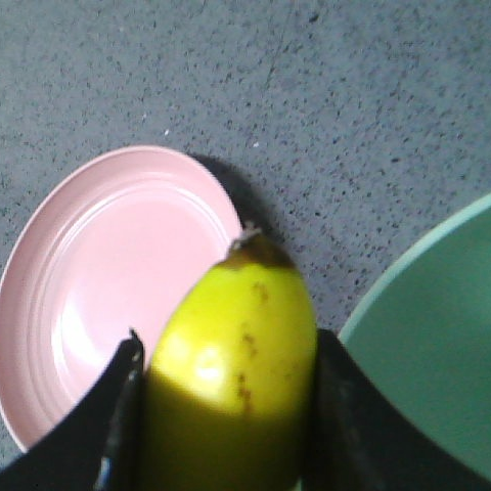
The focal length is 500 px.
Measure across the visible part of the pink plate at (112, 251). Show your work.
True span ≈ 19.2 cm
Opposite edges: (0, 408), (186, 156)
Span in the image = √((186 - 0)² + (408 - 156)²) = 313 px
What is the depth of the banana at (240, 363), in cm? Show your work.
True span ≈ 3.0 cm
Opposite edges: (153, 356), (312, 369)
Span in the image = √((312 - 153)² + (369 - 356)²) = 160 px
Depth = focal length × true span / span in the image = 500 × 3.0 / 160 = 9.4 cm
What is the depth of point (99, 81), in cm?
41.6
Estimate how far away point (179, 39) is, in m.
0.381
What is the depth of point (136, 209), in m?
0.339
